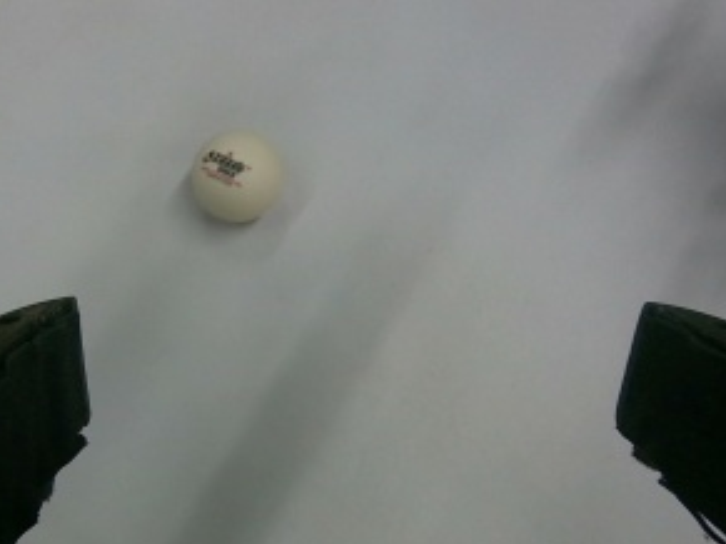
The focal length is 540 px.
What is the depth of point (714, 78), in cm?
27.2
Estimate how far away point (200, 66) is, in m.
0.277
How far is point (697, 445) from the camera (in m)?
0.075
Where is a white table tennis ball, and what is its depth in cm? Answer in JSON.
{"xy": [238, 168], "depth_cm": 22.3}
